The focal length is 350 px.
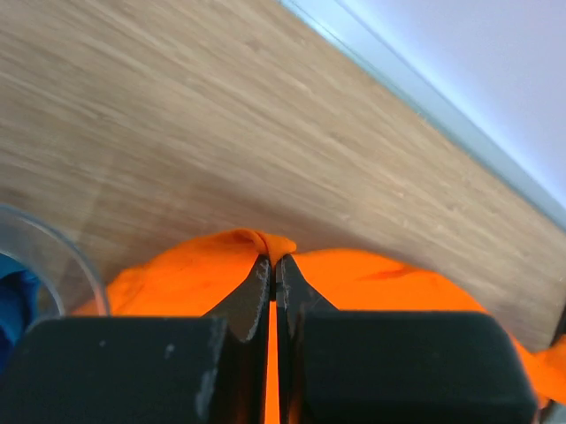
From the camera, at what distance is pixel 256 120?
0.22 metres

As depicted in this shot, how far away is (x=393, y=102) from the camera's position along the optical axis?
27.0cm

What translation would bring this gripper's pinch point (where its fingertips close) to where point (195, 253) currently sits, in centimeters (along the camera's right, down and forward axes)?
(-5.0, 0.5, 6.0)

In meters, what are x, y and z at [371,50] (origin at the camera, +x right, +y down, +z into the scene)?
(0.064, -0.119, 0.252)

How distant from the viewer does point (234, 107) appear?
210 mm

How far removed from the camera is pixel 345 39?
0.24 m

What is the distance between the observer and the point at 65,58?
0.17 metres

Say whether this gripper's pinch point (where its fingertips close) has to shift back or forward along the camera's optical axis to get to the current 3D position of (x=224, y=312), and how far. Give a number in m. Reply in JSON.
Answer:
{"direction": "back", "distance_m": 0.067}

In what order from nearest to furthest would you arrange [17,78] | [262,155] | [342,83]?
[17,78]
[262,155]
[342,83]

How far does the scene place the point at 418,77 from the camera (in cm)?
27.9

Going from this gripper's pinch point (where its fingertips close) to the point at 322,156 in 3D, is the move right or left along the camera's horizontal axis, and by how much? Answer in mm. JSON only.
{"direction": "right", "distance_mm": 31}

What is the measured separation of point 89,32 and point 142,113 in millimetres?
44

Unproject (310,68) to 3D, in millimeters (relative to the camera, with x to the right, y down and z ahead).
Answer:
(18, -97, 231)

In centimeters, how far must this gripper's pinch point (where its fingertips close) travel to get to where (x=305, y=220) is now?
10.2

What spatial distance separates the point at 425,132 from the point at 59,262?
0.28 metres

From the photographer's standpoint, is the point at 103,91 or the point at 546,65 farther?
the point at 546,65

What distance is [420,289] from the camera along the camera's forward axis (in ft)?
0.96

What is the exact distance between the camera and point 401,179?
0.942 feet

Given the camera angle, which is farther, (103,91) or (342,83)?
(342,83)

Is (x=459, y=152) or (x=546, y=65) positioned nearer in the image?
(x=546, y=65)

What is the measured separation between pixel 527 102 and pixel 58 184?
335 mm

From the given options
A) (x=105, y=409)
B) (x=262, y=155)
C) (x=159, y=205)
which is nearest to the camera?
(x=105, y=409)

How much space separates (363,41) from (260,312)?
0.23 metres

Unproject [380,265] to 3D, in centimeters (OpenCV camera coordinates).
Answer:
(7.6, 4.1, 27.4)

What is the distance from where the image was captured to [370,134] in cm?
26.4

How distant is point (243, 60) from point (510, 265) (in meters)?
0.37

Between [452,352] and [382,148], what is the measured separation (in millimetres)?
256
